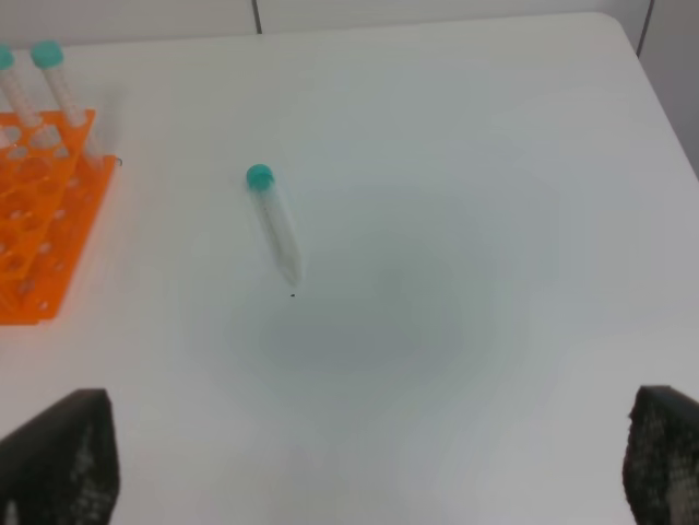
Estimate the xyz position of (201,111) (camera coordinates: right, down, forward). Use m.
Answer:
(-0.135, -0.144, 0.611)

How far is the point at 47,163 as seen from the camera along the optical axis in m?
0.499

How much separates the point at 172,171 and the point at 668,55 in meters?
0.543

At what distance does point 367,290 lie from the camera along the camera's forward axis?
46.2 cm

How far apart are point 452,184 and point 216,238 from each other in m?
0.191

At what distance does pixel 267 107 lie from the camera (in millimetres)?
608

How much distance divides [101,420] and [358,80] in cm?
55.9

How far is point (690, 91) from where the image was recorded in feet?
2.484

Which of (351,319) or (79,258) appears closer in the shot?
(351,319)

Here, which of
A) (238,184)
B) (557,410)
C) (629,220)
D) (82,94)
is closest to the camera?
(557,410)

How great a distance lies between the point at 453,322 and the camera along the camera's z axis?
44.0 centimetres

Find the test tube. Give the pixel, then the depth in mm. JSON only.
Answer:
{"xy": [273, 224], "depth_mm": 510}

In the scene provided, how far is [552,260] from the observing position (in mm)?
468

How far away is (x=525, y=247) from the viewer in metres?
0.478

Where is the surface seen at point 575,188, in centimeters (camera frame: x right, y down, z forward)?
(17.6, -6.0, 51.3)

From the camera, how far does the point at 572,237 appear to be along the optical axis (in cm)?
48.1

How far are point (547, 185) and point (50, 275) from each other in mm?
377

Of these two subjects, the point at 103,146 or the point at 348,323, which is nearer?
the point at 348,323
